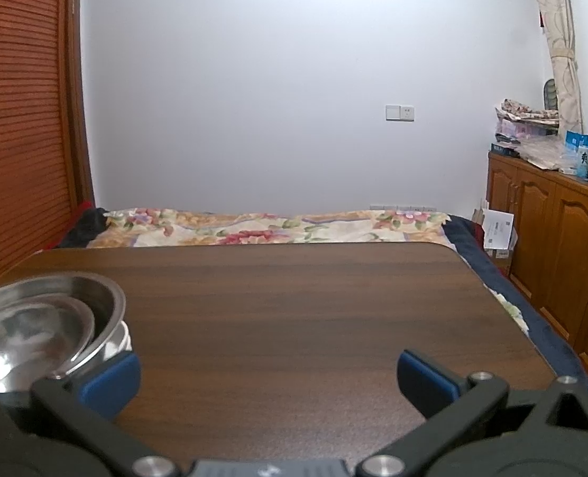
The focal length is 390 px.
is point (396, 102) behind the floral cover @ (269, 226) depth-wise yes
Which lies at the greater depth: point (102, 50) or point (57, 191)? point (102, 50)
what is distance between the floral cover @ (269, 226) and point (142, 15)
(in feet) Number only. 5
